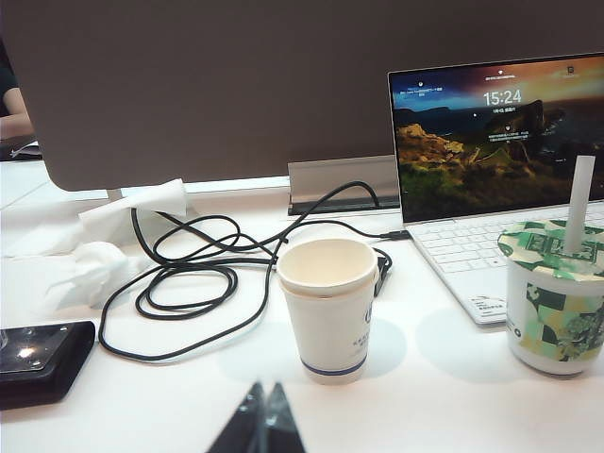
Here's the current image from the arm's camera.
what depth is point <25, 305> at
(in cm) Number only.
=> 47.8
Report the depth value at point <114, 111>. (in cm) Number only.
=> 71.1
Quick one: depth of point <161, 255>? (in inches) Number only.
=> 22.2
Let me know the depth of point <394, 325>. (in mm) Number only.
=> 393
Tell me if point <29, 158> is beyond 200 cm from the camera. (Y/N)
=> N
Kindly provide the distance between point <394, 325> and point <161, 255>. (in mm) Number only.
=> 325
